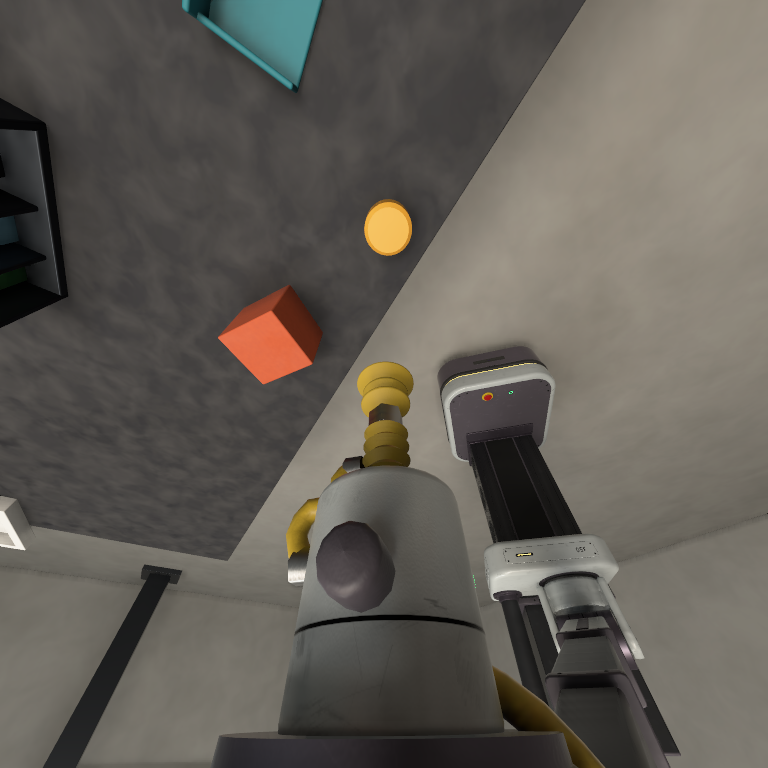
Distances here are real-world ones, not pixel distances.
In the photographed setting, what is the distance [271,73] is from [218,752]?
1.224ft

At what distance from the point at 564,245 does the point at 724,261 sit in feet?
2.158

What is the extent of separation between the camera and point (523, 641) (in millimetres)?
804

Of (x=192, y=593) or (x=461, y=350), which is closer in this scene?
(x=461, y=350)

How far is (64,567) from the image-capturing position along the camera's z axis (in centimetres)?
330.5

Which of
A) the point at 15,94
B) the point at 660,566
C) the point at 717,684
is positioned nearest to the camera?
the point at 15,94

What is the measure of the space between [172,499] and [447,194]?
2.935ft

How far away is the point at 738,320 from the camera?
1277 millimetres

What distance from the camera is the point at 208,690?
3434 millimetres

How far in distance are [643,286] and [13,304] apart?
1.765 m

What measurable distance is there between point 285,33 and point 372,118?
87 millimetres

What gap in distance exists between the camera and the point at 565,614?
773 mm

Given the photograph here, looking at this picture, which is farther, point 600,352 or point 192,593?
point 192,593

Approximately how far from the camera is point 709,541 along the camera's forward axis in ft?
8.741

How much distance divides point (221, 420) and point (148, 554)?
12.479 feet

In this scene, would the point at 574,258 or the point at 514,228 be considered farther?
the point at 574,258

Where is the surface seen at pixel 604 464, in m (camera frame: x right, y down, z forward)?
(1.552, 0.567, 1.986)

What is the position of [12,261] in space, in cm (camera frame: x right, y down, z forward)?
(-40.5, -13.4, 30.8)

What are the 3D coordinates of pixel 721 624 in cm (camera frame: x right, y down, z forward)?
(290.0, 206.7, 242.5)

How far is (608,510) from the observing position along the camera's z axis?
241.4cm

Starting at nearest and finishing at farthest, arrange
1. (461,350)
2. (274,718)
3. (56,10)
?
(56,10) < (461,350) < (274,718)

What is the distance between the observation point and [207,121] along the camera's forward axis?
26.9 cm

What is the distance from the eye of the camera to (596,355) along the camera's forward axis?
4.589 feet
